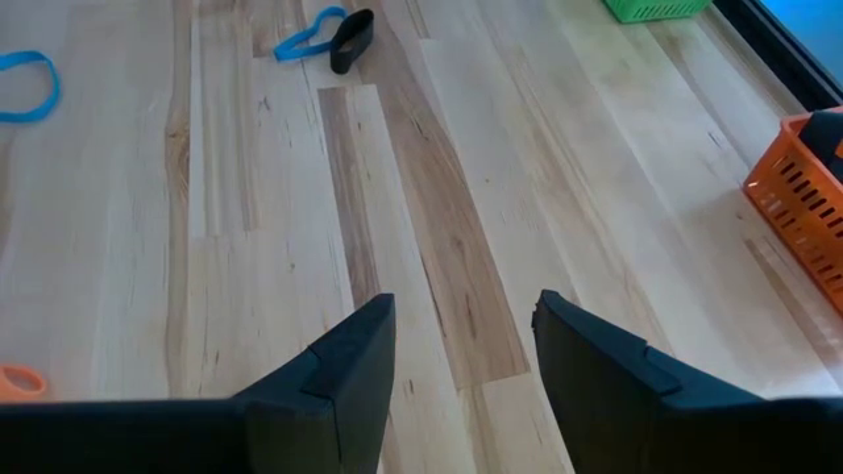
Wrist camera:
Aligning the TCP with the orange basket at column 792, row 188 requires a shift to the right.
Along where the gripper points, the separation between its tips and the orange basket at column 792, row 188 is 17 cm.
